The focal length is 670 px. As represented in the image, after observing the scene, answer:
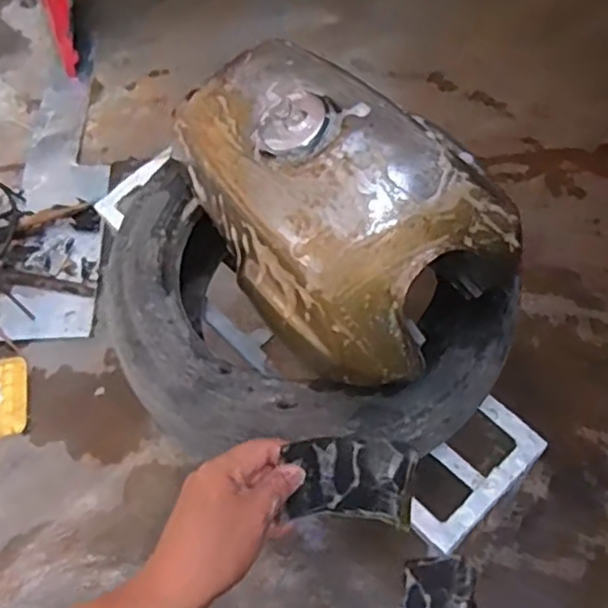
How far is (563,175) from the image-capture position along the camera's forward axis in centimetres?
181.9

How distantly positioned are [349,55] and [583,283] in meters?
1.06

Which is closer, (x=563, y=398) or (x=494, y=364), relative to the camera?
(x=494, y=364)

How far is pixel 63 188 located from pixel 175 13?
27.90 inches

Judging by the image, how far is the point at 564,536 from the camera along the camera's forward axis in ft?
4.59

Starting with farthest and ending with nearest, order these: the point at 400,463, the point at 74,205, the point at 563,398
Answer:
1. the point at 74,205
2. the point at 563,398
3. the point at 400,463

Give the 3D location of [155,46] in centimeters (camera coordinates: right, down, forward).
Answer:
(-48.6, -84.6, 220.6)

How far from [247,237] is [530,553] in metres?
1.06

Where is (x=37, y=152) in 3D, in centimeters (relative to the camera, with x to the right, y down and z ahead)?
(-80.9, -46.1, 206.2)

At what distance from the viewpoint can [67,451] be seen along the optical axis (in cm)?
161.8

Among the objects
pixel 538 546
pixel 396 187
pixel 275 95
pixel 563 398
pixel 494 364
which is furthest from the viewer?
pixel 563 398

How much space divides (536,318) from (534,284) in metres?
0.09

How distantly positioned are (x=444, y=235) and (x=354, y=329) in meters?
0.12

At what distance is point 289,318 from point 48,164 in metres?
1.63

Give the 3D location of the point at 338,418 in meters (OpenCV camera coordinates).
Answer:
(0.039, 0.129, 0.751)

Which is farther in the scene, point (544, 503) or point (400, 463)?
point (544, 503)

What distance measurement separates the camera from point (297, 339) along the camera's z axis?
0.70 metres

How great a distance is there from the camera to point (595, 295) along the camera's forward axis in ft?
5.30

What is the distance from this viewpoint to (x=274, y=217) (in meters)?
0.64

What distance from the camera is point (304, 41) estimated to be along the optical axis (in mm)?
2165

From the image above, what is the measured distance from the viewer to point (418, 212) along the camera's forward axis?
60.0 centimetres

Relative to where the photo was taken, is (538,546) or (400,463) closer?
(400,463)

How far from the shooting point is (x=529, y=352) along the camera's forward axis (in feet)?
5.29
